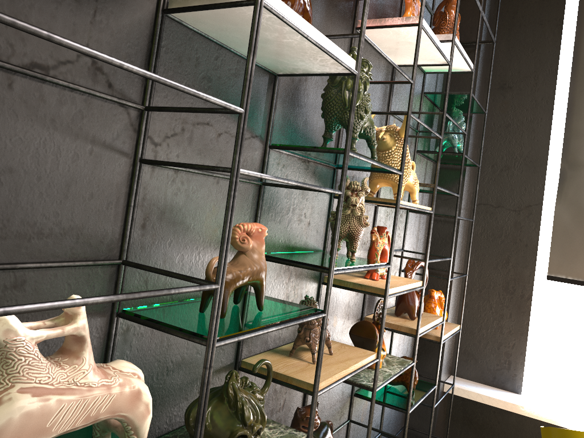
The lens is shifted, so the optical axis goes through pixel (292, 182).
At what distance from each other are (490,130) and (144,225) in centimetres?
288

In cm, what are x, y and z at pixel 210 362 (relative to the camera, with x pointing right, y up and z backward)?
(-15, -34, -96)

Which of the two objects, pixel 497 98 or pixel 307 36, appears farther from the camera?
pixel 497 98

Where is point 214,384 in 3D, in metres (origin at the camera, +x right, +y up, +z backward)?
(-0.22, -0.57, -1.43)

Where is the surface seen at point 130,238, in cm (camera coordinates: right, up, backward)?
(-35, -12, -110)

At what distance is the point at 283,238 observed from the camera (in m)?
1.68

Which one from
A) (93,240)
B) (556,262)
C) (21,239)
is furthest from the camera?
(556,262)

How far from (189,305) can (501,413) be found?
281 centimetres

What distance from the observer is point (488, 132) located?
3.44 metres

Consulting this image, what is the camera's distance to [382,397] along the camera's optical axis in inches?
92.8

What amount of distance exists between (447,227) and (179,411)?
2.32 meters

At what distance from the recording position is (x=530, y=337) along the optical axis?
336 cm

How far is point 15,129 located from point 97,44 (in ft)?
0.78

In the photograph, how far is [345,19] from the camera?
1.93 meters

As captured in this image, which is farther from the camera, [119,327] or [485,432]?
[485,432]

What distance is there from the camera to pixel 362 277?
2.08 metres

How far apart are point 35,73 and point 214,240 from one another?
65 cm

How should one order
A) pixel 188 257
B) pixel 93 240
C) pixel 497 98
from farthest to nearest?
pixel 497 98, pixel 188 257, pixel 93 240

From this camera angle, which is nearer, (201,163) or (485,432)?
(201,163)

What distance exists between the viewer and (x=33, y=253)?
0.91 m

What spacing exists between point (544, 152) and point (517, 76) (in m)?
0.55

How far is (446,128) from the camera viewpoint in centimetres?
304

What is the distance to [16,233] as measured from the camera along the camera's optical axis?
34.8 inches
